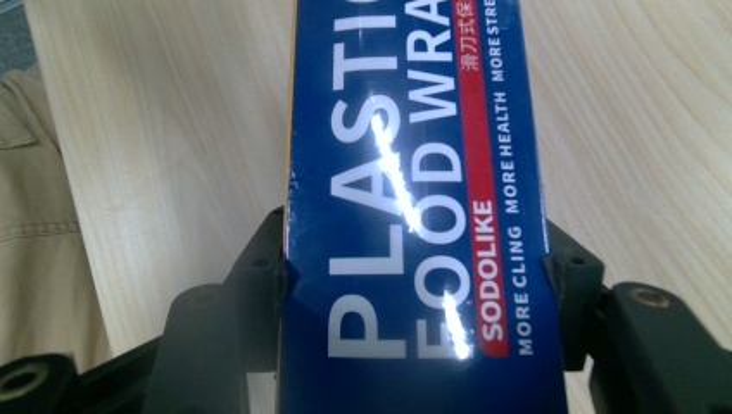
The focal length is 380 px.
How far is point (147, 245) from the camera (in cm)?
21.6
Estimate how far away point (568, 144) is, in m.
0.213
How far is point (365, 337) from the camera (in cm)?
6.1
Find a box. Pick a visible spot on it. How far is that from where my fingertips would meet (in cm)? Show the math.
Where the fingertips would meet: pixel (395, 228), depth ≈ 11.2 cm
Box: pixel (420, 326), depth ≈ 6.1 cm
Forward = object depth − fingertip depth = 6.1 − 11.2 = -5.1 cm
Right of the fingertips ≈ 0.0 cm
Down from the fingertips ≈ 1.3 cm
Distance = √(forward² + right² + down²) = √((-5.1)² + 0.0² + 1.3²) = 5.3 cm
